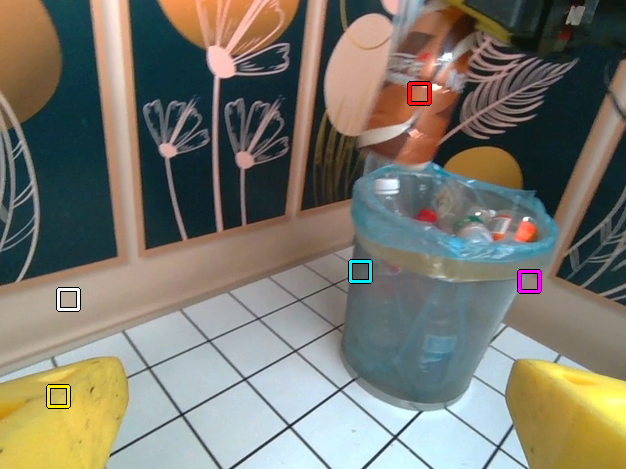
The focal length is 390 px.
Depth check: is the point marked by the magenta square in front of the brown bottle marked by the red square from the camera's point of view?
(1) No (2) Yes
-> 1
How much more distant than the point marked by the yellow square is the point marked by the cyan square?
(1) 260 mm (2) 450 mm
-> 2
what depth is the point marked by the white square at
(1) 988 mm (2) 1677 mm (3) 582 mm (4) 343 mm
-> 3
